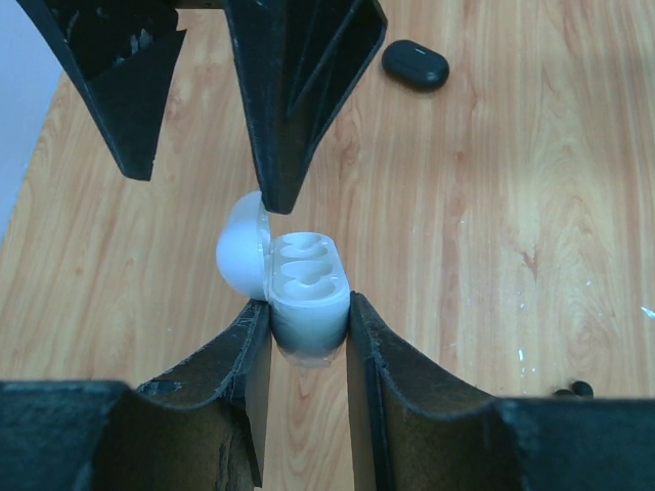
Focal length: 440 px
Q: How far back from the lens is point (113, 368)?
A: I'd estimate 377 mm.
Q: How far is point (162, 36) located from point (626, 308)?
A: It comes to 362 mm.
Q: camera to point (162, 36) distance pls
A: Roughly 185 mm from the viewpoint.
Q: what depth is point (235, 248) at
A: 121 mm.
